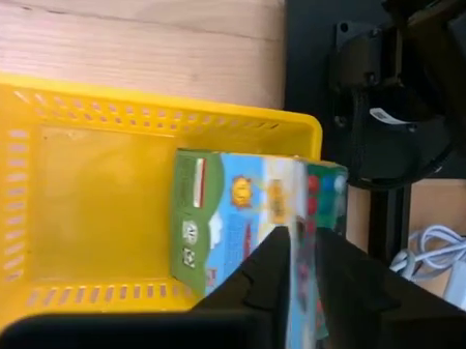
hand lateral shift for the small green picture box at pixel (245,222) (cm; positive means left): 2.2
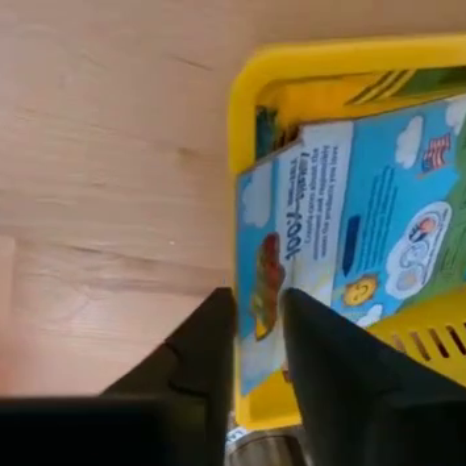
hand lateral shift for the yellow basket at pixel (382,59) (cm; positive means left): -2.1
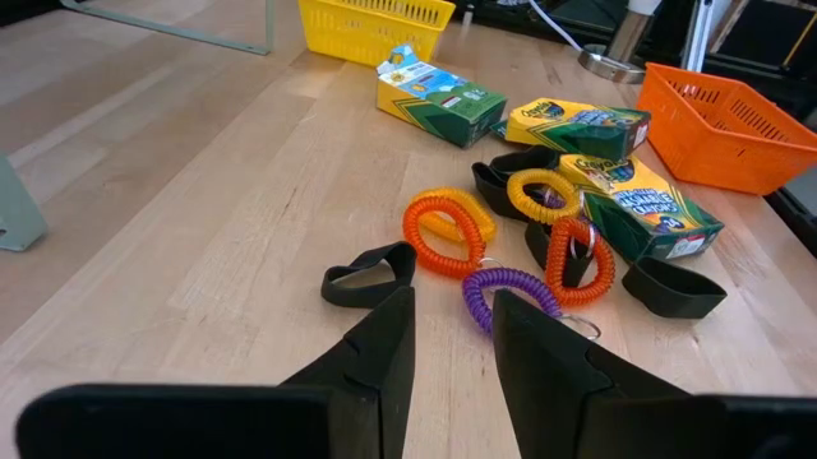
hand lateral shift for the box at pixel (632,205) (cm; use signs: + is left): -16.3
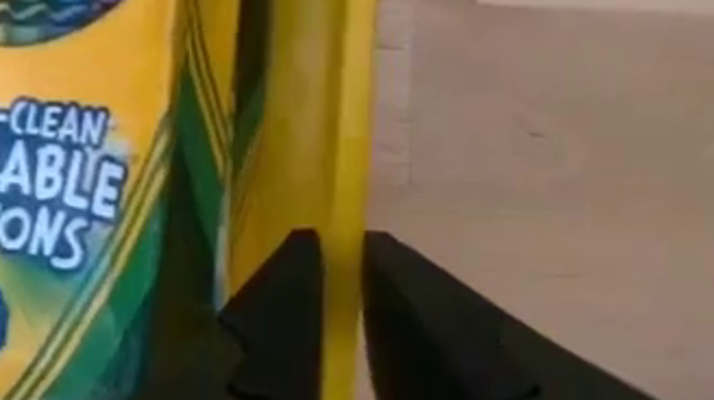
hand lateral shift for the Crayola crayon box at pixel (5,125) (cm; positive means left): 4.9
